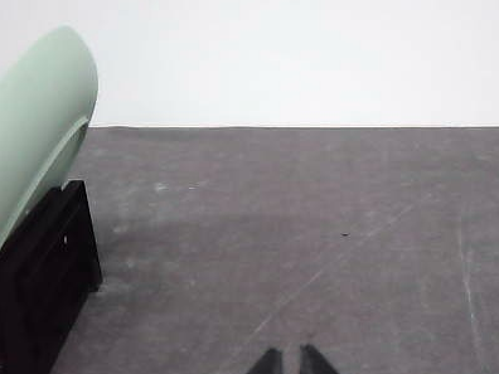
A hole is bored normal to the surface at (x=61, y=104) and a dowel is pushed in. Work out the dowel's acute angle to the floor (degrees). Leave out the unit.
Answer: 4
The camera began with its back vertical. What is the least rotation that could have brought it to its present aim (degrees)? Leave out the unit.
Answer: 24
